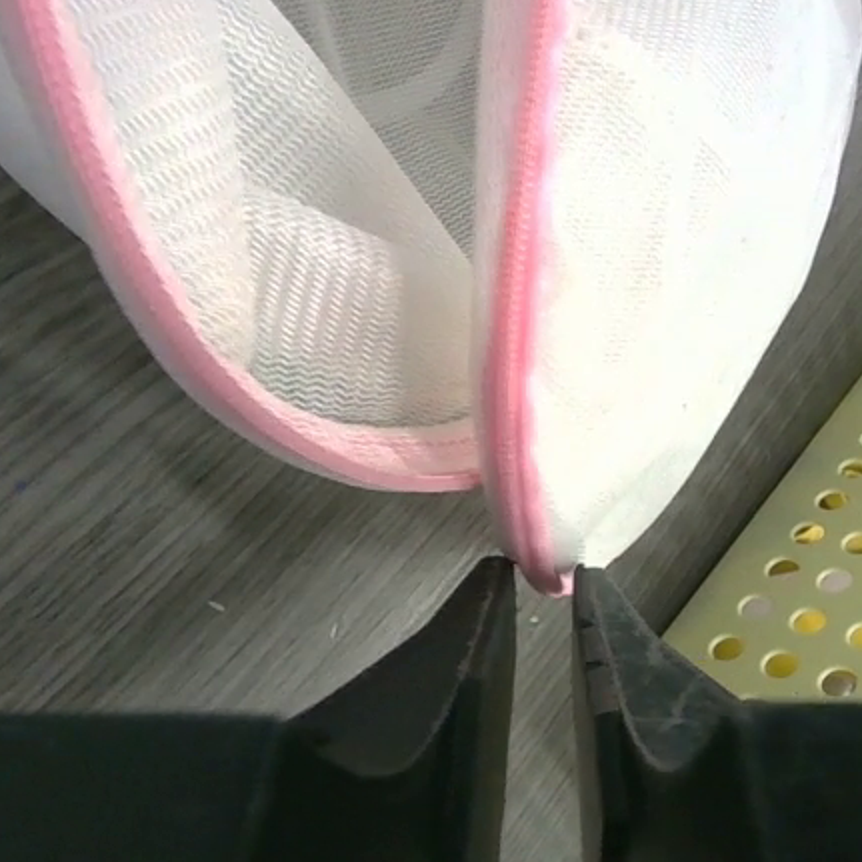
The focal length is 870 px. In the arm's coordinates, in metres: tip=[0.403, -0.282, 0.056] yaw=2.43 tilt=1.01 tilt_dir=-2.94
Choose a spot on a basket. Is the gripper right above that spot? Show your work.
Basket: at (857, 603)
Going straight down, the gripper lands at: (413, 543)
Gap right in the picture ≈ 0.100 m
Gap up in the picture ≈ -0.024 m
Picture right, in the arm's axes = (cos(yaw), sin(yaw)) = (cos(2.43), sin(2.43)) = (-0.757, 0.653)
Picture up, in the arm's axes = (-sin(yaw), cos(yaw)) = (-0.653, -0.757)
Move = gap right × picture right + gap up × picture up = 0.100 × (-0.757, 0.653) + (-0.024) × (-0.653, -0.757) = (-0.060, 0.083) m
Goal = tip + move = (0.403, -0.282) + (-0.060, 0.083) = (0.343, -0.199) m
Distance to move = √((-0.060)² + 0.083²) = 0.102 m
Lined up (within 0.02 m)? 0.102 ≥ 0.02, so no
